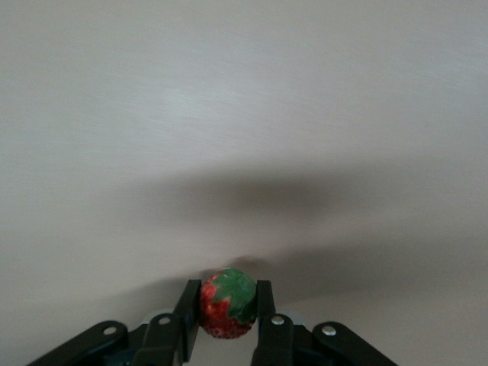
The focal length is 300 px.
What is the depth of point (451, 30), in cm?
15.9
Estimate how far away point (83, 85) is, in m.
0.16
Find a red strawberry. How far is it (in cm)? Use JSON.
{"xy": [227, 295], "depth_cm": 13.5}
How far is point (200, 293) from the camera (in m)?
0.15
